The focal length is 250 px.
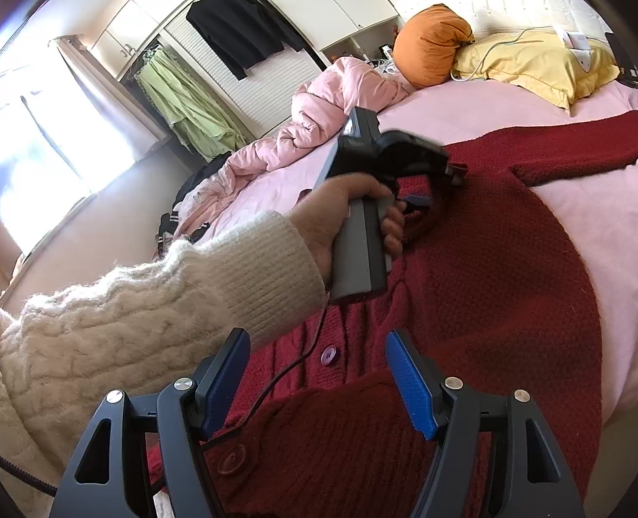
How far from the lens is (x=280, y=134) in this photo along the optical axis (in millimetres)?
903

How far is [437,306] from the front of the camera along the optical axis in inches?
8.03

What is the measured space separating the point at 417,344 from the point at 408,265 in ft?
0.313

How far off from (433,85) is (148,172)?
1657mm

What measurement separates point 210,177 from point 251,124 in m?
0.697

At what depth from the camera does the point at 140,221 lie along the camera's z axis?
114.6cm

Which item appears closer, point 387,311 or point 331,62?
point 387,311

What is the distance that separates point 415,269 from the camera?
0.818ft

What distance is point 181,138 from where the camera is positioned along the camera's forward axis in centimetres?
143.1

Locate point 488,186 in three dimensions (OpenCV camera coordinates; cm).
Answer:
(20.4, -8.9, 24.6)

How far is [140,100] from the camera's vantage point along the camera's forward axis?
4.031ft

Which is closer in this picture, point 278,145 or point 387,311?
point 387,311

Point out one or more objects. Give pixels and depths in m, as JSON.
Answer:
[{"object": "pink duvet", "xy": [317, 116], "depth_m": 0.826}]

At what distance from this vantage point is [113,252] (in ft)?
3.048

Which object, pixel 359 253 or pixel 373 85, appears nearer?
pixel 359 253

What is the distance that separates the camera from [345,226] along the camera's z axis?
17.0cm

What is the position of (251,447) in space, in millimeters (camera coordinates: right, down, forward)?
(-41, 115, 120)

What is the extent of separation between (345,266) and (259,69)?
1.764 metres
